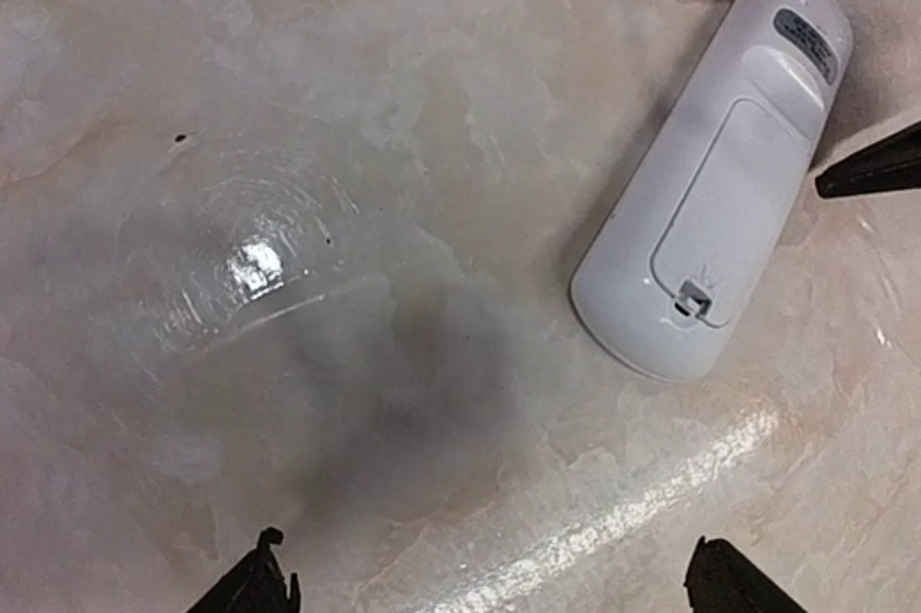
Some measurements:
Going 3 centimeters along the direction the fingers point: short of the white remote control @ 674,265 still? yes
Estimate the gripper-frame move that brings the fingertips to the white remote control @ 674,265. right: 4.6 centimeters; up: 2.4 centimeters; forward: 6.9 centimeters
